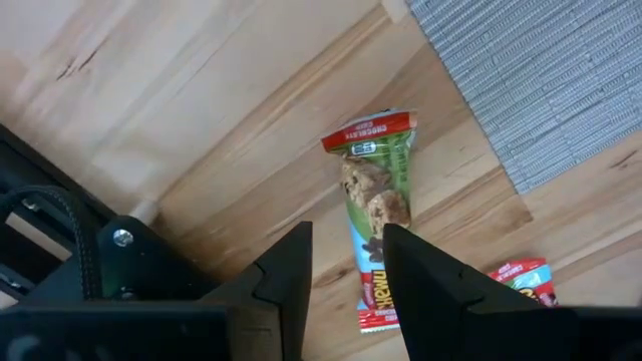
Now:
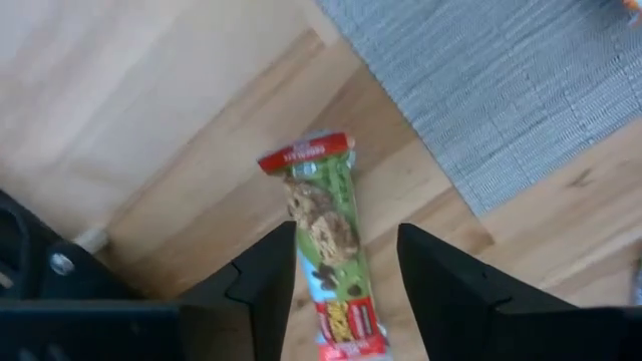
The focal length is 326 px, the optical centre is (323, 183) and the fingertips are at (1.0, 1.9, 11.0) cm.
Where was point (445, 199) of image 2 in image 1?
[492, 177]
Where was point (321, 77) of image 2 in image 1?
[384, 54]
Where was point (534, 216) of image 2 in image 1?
[574, 194]
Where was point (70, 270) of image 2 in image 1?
[130, 241]
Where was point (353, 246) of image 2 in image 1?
[406, 221]
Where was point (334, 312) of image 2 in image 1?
[379, 282]
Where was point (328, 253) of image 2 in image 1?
[380, 228]
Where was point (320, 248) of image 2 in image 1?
[373, 223]
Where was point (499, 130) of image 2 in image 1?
[553, 111]
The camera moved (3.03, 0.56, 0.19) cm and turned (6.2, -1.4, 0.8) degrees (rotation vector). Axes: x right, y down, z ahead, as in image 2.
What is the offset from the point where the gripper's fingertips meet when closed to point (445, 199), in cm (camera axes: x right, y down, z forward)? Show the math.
Same point in image 1: (492, 177)
Lens distortion: small
Corrected for the turn = (492, 177) rotated by (-6.2, 1.4, -0.8) degrees = (503, 210)
Shift in x = 503 - 445 = 58 px
Pixels from centre = 503 - 323 = 180 px
Depth = (focal length × move right - pixels from centre × move ahead) / shift = (326 × 3.03 - 180 × 0.19) / 58 = (987.78 - 34.2) / 58 = 953.58 / 58 = 16.4 cm
Right of the camera = (x - centre x) × depth / focal length = (445 - 323) × 16.4 / 326 = 6.1 cm
Down from the camera = (y - centre y) × depth / focal length = (199 - 183) × 16.4 / 326 = 0.8 cm
Offset = (right, down, depth) - fingertips = (6.1, 0.8, 16.4) - (1.0, 1.9, 11.0) = (5.1, -1.1, 5.4) cm
If I closed now, would that point be between the fingertips? no
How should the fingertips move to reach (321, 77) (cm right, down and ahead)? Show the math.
Same point in image 1: (384, 54)
Lens distortion: small
Corrected for the turn = (384, 54) rotated by (-6.2, 1.4, -0.8) degrees = (388, 92)
Shift in x = 388 - 321 = 67 px
Pixels from centre = 388 - 323 = 65 px
Depth = (focal length × move right - pixels from centre × move ahead) / shift = (326 × 3.03 - 65 × 0.19) / 67 = (987.78 - 12.35) / 67 = 975.43 / 67 = 14.6 cm
Right of the camera = (x - centre x) × depth / focal length = (321 - 323) × 14.6 / 326 = -0.1 cm
Down from the camera = (y - centre y) × depth / focal length = (77 - 183) × 14.6 / 326 = -4.7 cm
Offset = (right, down, depth) - fingertips = (-0.1, -4.7, 14.6) - (1.0, 1.9, 11.0) = (-1.1, -6.6, 3.6) cm
If I closed now, would that point be between the fingertips? no
